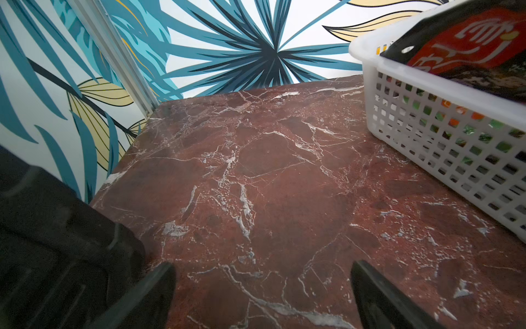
### By how much should the gripper move forward to bring its tips level with the basket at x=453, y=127?
3.4in.

### gripper to the basket: go left or go right?
Right.

### Tell me the up/down offset of the basket relative to the end effector's line of sight in the wrist image.
Up by 1.8in.

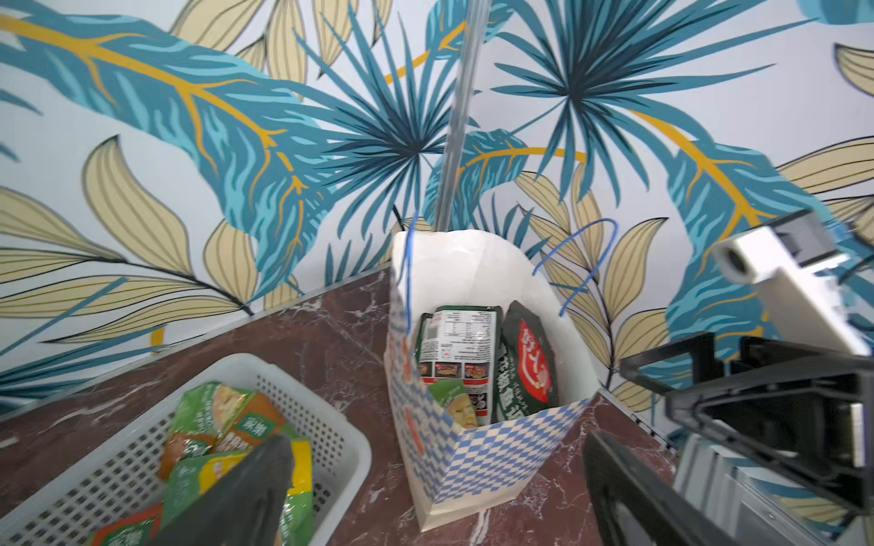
### By how much should the gripper move forward to bring its tips level with the bag at x=469, y=469?
5.1in.

### gripper to the bag at x=469, y=469: go left or go right?
Right.

### Tell me the up/down offset of the bag at x=469, y=469 relative to the end effector's line of sight in the wrist image.
Down by 8.6in.

